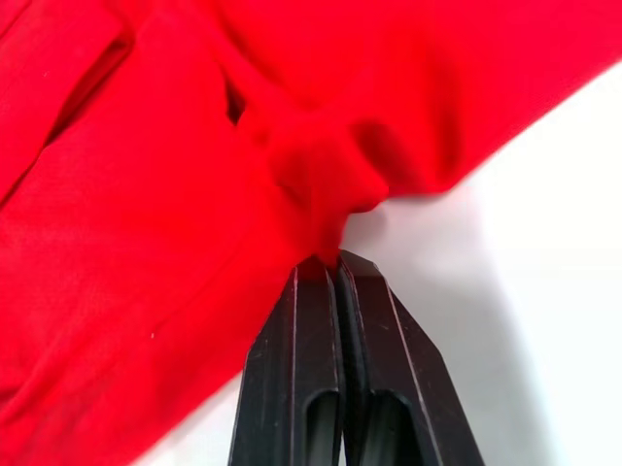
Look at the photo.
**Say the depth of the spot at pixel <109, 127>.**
12.6 cm or so.

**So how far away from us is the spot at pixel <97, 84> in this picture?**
That's 13.6 cm.

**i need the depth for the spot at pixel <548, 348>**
That's 8.5 cm.

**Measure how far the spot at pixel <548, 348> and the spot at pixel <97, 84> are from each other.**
Approximately 16.0 cm.

